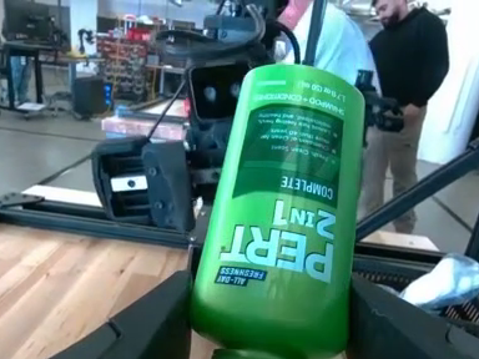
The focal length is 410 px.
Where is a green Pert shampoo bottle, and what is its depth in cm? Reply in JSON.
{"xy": [271, 287], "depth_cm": 9.2}
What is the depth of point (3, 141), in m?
4.11
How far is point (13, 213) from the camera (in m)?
0.61
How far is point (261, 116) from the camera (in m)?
0.11
